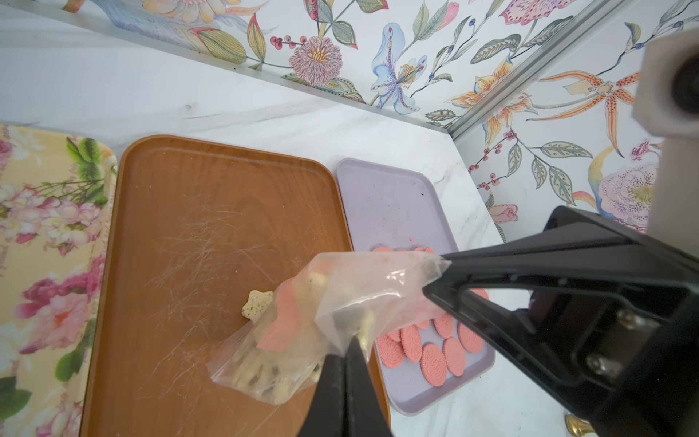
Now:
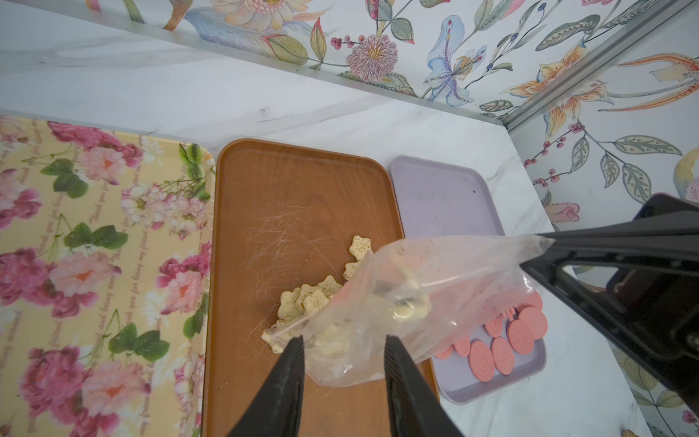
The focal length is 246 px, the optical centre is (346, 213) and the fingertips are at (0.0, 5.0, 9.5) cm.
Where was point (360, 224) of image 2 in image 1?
[303, 229]
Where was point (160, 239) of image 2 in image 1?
[29, 255]
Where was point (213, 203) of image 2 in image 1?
[111, 208]
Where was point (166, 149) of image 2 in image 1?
[47, 144]
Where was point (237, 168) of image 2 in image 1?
[150, 168]
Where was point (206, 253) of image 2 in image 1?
[97, 270]
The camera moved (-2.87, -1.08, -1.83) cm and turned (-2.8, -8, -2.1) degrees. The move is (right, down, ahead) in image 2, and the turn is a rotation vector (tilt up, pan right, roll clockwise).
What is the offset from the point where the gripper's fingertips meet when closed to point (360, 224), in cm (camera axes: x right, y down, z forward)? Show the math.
Match in image 1: (303, 229)
Lens distortion: small
Corrected for the turn = (303, 229) rotated by (2.8, 8, 2.1) degrees = (337, 216)
Disparity in x = 337 - 360 = -23 px
Pixels from centre = 337 - 346 = -9 px
Depth = (focal length × move right - pixels from centre × move ahead) / disparity = (246 × (-2.87) - (-9) × (-1.83)) / (-23) = (-706.02 - 16.47) / (-23) = -722.49 / (-23) = 31.4 cm
Right of the camera = (x - centre x) × depth / focal length = (360 - 346) × 31.4 / 246 = 1.8 cm
Down from the camera = (y - centre y) × depth / focal length = (224 - 213) × 31.4 / 246 = 1.4 cm
Offset = (right, down, depth) - fingertips = (1.8, 1.4, 31.4) - (0.0, 5.0, 9.5) = (1.8, -3.6, 21.9) cm
Would closing now pinch that exact spot? no
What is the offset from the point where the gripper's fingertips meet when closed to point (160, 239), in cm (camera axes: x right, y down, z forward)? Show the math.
Match in image 1: (29, 255)
Lens distortion: small
Corrected for the turn = (29, 255) rotated by (2.8, 8, 2.1) degrees = (107, 228)
Disparity in x = 107 - 160 = -53 px
Pixels from centre = 107 - 346 = -239 px
Depth = (focal length × move right - pixels from centre × move ahead) / disparity = (246 × (-2.87) - (-239) × (-1.83)) / (-53) = (-706.02 - 437.37) / (-53) = -1143.39 / (-53) = 21.6 cm
Right of the camera = (x - centre x) × depth / focal length = (160 - 346) × 21.6 / 246 = -16.3 cm
Down from the camera = (y - centre y) × depth / focal length = (239 - 213) × 21.6 / 246 = 2.3 cm
Offset = (right, down, depth) - fingertips = (-16.3, 2.3, 21.6) - (0.0, 5.0, 9.5) = (-16.3, -2.7, 12.1) cm
Would closing now pinch that exact spot? no
